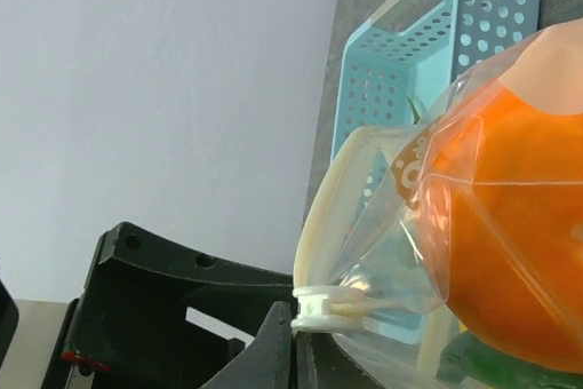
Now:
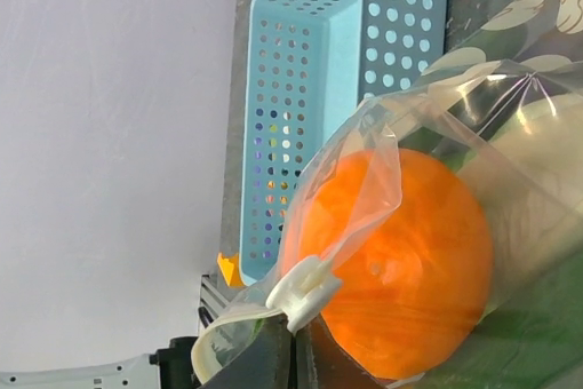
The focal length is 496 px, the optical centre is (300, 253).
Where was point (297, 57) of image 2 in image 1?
[384, 100]
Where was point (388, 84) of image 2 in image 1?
hidden
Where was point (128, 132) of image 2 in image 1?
[218, 170]
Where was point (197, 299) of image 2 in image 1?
hidden
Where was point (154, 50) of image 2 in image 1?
[248, 97]
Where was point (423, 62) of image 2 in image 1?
hidden
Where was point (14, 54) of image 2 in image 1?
[126, 97]
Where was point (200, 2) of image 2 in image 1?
[293, 55]
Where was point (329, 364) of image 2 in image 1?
on the gripper
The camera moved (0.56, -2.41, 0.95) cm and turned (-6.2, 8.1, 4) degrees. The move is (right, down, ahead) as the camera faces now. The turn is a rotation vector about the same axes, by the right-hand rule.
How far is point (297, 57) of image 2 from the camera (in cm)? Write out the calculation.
Match in image 1: (384, 100)
Lens distortion: small
With the camera's turn undone = (384, 100) rotated by (6.2, -8.1, -4) degrees = (302, 38)
Parallax in y = 38 - 57 = -19 px
Pixels from centre = 38 - 253 = -215 px
Depth = (focal length * move down - pixels from centre * move ahead) / parallax = (496 * (-2.41) - (-215) * 0.95) / (-19) = (-1195.36 - (-204.25)) / (-19) = -991.11 / (-19) = 52.2 cm
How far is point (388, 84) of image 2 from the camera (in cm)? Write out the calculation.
Match in image 1: hidden, so can't triangulate
Depth by eye ~ 34.7 cm
